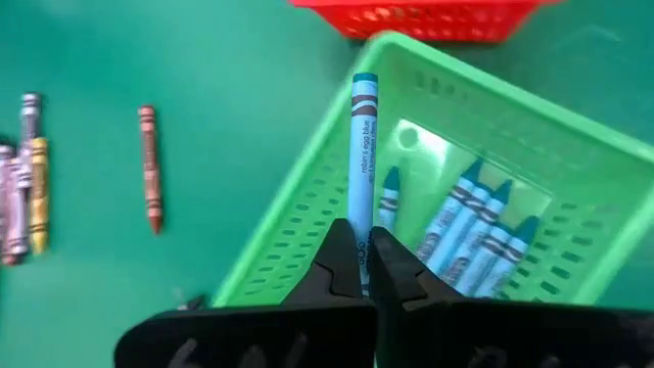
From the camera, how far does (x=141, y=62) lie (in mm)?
260

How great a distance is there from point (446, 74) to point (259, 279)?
0.383 ft

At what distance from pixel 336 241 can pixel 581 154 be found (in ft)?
0.323

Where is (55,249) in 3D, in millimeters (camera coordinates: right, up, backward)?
(-220, -52, -267)

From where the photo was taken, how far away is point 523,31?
17.7 cm

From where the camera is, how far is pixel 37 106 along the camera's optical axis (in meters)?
0.287

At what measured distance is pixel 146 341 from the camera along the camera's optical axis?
0.122 feet

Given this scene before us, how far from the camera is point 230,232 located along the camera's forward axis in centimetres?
21.7

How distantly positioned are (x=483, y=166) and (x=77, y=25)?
1.135 ft

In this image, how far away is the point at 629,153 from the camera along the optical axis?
105 mm

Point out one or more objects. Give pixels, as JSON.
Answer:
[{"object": "light blue crayon", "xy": [363, 144]}]

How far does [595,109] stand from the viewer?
0.163 meters

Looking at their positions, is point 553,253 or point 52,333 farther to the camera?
point 52,333

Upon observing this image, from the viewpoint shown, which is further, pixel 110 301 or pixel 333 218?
pixel 110 301

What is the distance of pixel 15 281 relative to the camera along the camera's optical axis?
0.277m

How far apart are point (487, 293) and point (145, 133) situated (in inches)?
9.46

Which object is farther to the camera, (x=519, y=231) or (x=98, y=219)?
(x=98, y=219)

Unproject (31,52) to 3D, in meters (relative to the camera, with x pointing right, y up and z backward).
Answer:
(-0.271, 0.121, -0.302)
